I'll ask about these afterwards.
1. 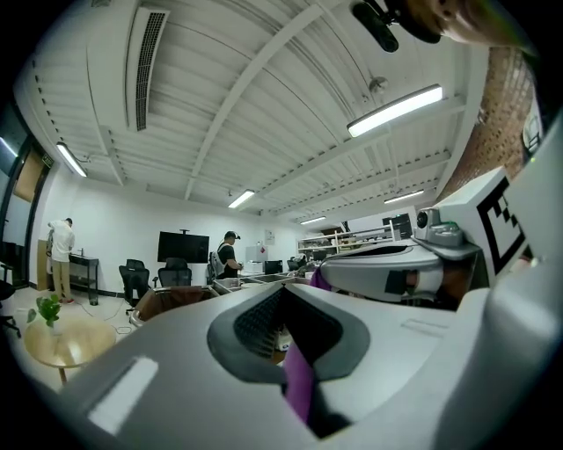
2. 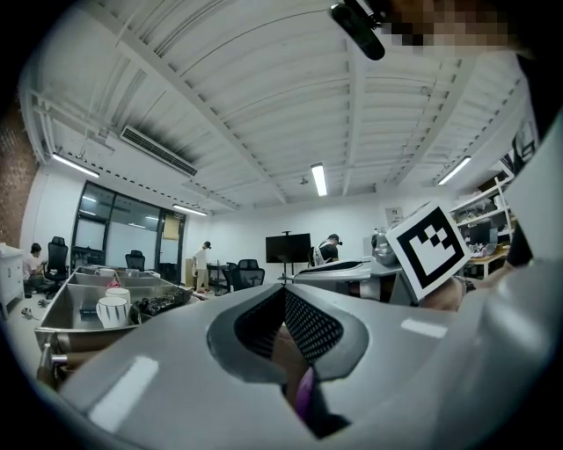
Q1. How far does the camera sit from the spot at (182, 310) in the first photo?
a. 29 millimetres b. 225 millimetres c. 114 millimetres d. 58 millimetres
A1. d

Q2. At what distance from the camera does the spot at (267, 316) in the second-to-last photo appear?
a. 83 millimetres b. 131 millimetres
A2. a

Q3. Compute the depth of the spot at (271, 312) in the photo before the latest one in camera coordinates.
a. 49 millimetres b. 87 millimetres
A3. b

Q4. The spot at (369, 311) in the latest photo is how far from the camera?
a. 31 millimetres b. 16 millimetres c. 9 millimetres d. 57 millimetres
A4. d

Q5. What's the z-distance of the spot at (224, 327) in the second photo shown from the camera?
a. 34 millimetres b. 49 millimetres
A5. b

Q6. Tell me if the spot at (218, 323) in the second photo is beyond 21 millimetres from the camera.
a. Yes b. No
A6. a

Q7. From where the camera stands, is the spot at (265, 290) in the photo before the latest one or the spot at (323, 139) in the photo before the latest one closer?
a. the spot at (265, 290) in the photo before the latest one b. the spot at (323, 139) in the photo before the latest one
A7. a

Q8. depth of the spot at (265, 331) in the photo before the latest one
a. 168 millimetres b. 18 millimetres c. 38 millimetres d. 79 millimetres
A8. d

